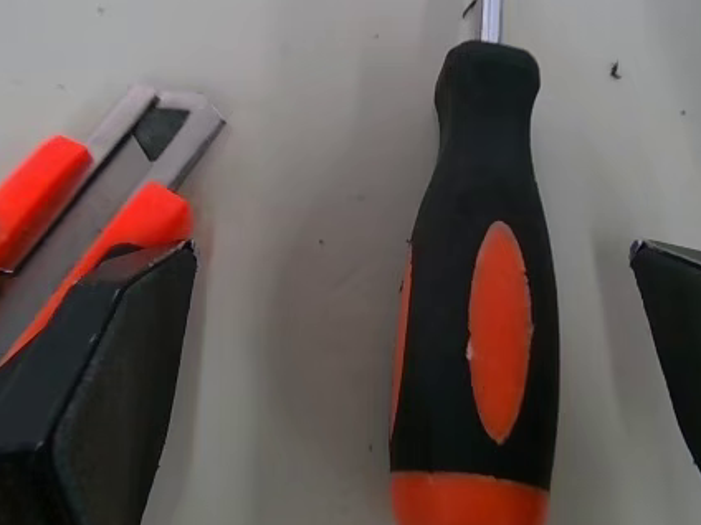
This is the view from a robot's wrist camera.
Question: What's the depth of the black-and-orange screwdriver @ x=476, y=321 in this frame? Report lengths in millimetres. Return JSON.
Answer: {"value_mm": 90}

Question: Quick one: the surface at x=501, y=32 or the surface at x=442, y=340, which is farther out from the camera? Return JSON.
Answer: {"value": "surface at x=501, y=32"}

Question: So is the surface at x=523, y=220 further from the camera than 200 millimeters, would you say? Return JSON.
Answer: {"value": false}

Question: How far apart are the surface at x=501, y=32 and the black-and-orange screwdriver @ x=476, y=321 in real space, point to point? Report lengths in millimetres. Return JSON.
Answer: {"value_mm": 68}

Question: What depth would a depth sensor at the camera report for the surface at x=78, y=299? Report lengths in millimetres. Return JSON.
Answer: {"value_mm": 73}

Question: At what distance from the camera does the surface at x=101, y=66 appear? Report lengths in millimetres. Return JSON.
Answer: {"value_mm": 122}

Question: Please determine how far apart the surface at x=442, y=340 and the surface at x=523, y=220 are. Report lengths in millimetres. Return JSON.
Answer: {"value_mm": 22}

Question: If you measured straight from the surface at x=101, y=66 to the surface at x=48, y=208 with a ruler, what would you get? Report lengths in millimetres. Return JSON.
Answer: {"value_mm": 32}

